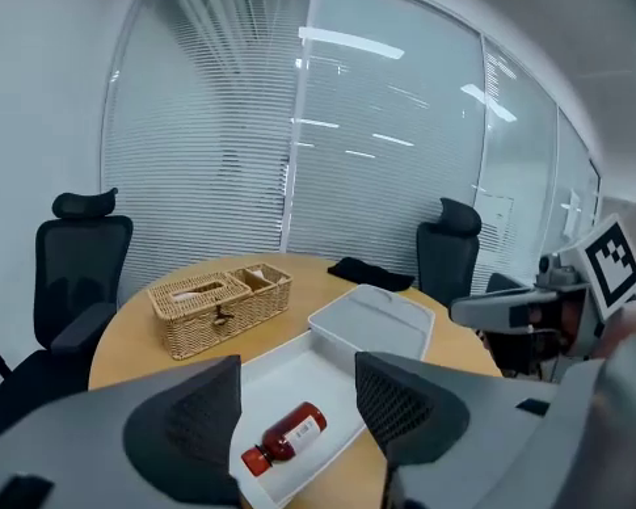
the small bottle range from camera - 16.1 centimetres
